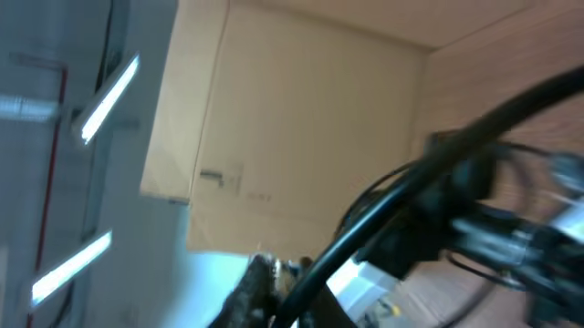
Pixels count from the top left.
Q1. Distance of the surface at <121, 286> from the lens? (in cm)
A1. 317cm

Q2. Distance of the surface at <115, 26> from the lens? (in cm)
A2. 298cm

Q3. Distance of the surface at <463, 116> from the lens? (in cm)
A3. 75cm

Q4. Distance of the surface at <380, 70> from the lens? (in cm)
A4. 96cm

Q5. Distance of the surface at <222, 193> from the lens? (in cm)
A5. 88cm

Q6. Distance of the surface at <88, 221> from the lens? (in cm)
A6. 296cm

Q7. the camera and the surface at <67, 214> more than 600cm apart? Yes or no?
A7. no

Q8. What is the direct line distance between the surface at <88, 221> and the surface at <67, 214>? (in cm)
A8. 20cm

